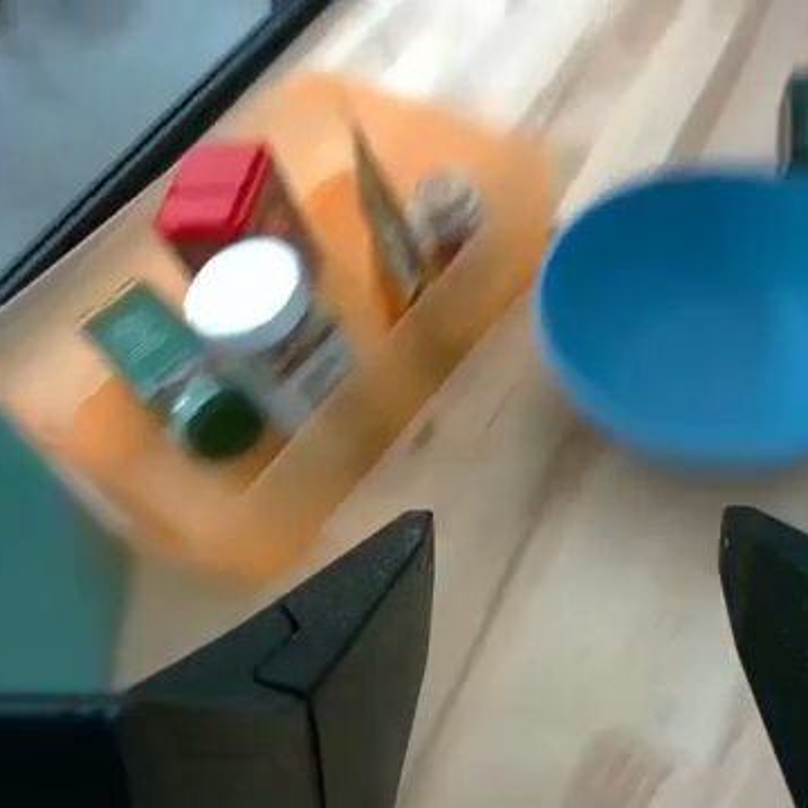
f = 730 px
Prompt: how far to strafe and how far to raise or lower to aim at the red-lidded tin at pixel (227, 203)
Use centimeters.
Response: Left 14.6 centimeters / up 3.1 centimeters.

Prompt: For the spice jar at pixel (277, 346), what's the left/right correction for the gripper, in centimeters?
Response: Left 10.0 centimeters.

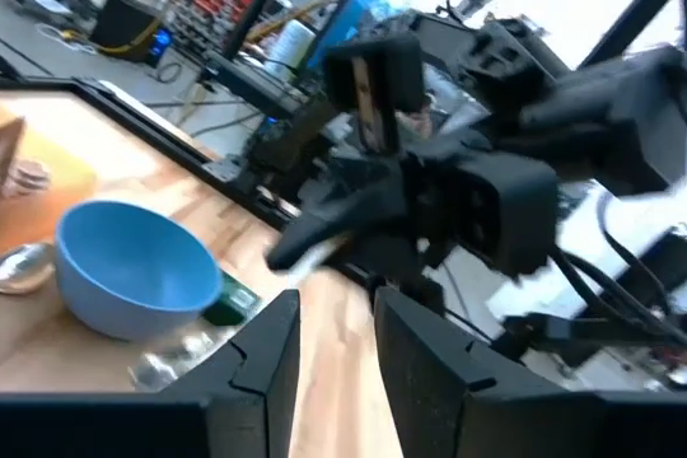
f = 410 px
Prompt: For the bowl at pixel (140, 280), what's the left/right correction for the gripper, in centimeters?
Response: Left 17.3 centimeters.

